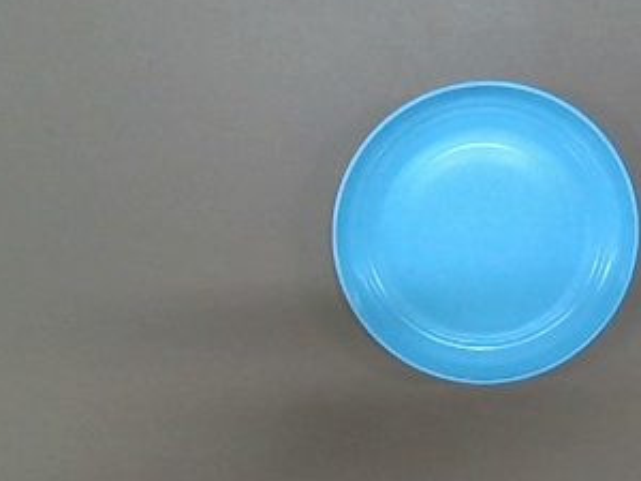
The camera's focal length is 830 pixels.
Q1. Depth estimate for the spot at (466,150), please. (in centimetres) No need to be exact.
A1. 54 cm.

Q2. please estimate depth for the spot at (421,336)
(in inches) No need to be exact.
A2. 22 in.

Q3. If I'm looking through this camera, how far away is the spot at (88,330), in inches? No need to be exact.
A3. 23 in.

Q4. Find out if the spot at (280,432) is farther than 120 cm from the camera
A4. No.

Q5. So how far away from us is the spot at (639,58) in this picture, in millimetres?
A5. 522 mm.

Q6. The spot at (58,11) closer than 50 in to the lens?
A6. Yes.

